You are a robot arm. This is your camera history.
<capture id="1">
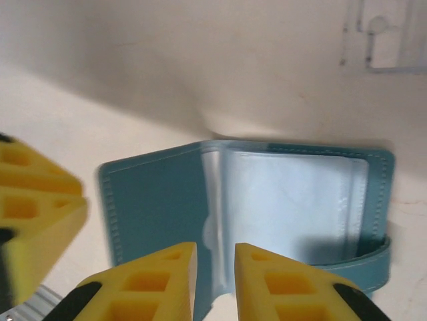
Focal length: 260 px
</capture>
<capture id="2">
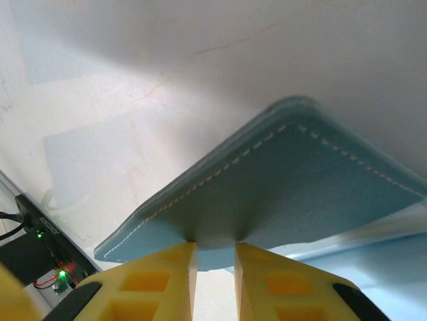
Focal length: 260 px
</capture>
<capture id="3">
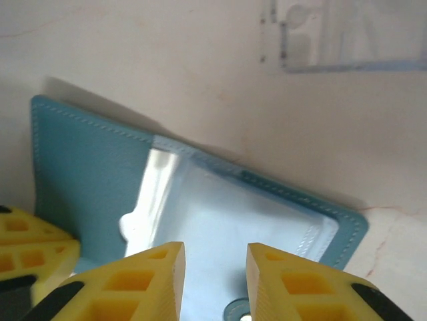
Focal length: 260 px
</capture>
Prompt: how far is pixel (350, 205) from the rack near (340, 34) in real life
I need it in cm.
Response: approx. 7.0 centimeters

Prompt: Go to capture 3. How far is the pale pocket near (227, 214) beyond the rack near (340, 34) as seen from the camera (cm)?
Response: approx. 3.3 centimeters

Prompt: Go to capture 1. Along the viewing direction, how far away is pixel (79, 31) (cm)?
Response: approx. 16.6 centimeters

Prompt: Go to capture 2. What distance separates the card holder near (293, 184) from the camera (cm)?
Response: approx. 6.6 centimeters

